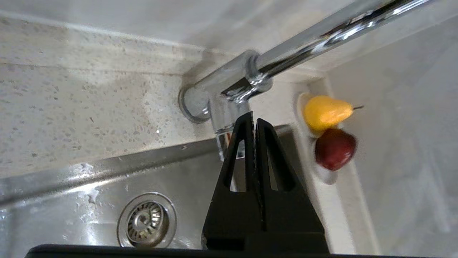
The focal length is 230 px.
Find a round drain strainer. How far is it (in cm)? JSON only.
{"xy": [147, 225], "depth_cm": 43.4}
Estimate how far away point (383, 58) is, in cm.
47.9
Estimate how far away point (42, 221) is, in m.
0.333
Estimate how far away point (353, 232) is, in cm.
54.2
